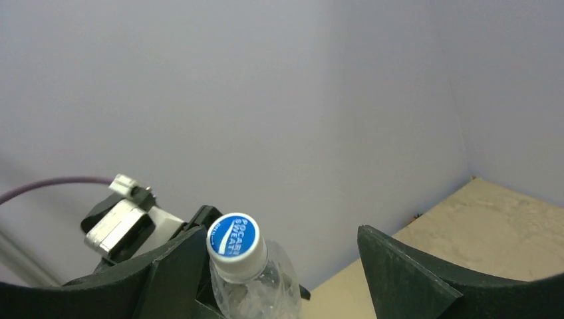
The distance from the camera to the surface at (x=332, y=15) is 62 centimeters.
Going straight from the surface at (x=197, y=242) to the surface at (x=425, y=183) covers 82 centimeters.
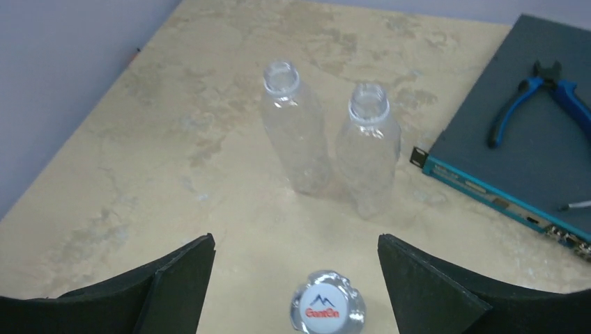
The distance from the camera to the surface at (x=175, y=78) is 58 centimeters.
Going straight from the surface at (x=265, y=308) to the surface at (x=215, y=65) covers 44 centimeters.
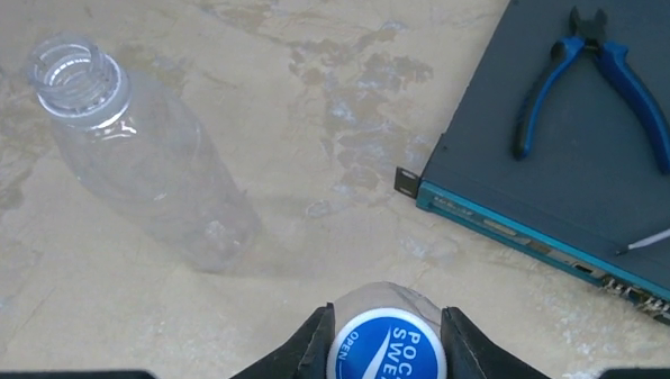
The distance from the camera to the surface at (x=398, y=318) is 12 centimeters.
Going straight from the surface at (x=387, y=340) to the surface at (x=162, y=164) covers 15 centimeters.
